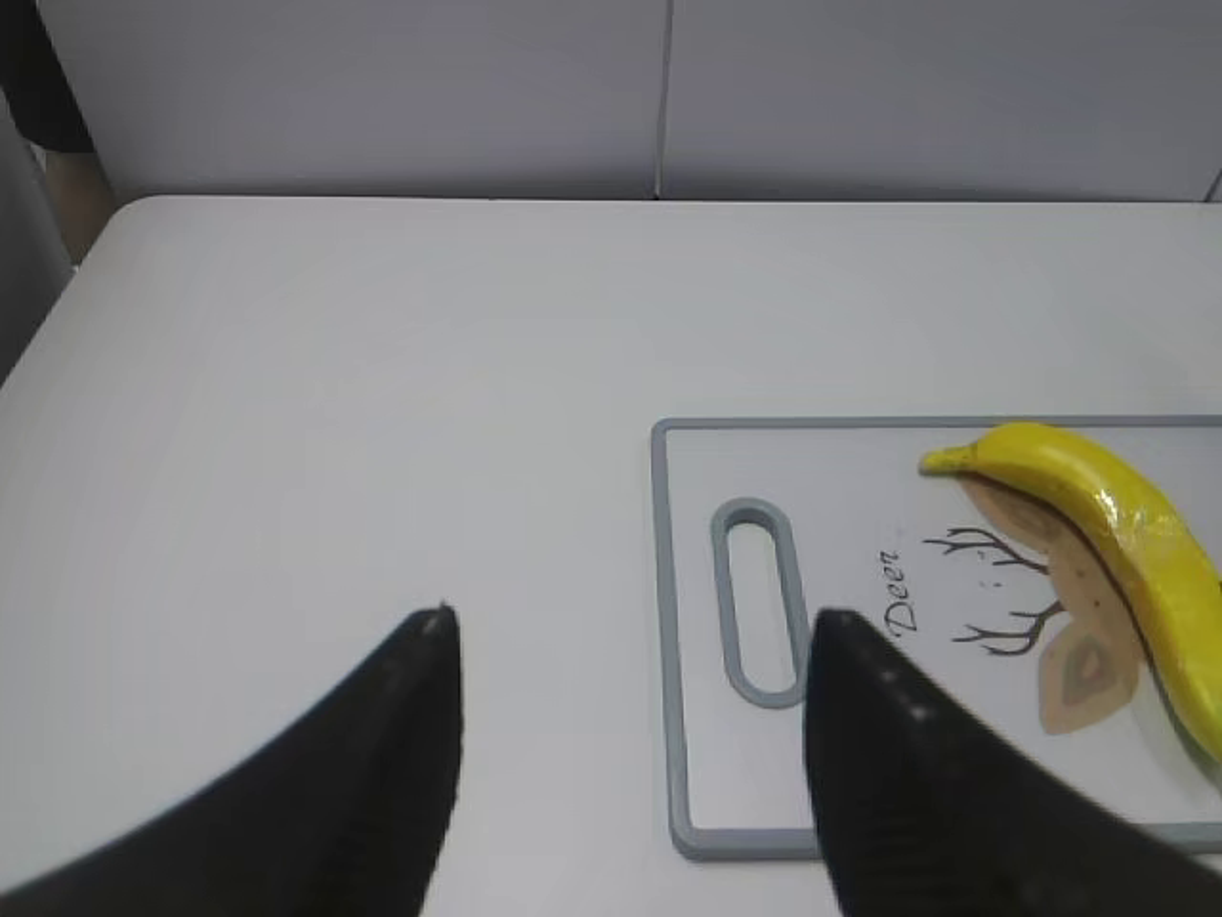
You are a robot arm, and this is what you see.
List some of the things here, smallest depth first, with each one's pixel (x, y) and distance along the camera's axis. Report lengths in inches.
yellow banana: [1171, 587]; 16.2 in
white cutting board: [860, 512]; 18.7 in

